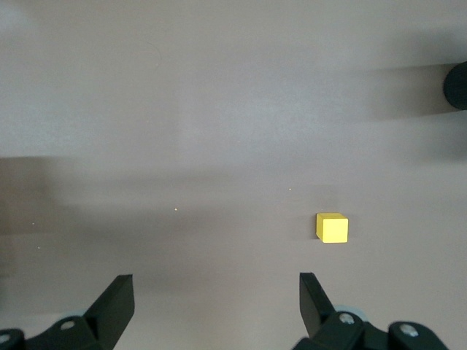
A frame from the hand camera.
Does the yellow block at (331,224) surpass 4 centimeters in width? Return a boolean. True
